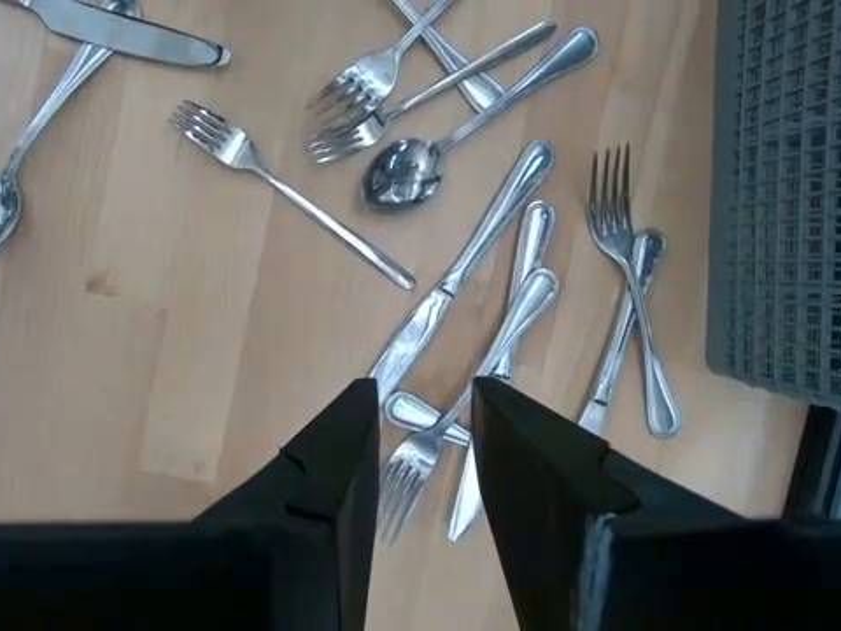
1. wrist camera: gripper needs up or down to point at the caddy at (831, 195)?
up
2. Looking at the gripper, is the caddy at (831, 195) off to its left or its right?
right
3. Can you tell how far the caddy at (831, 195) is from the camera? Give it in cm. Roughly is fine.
28
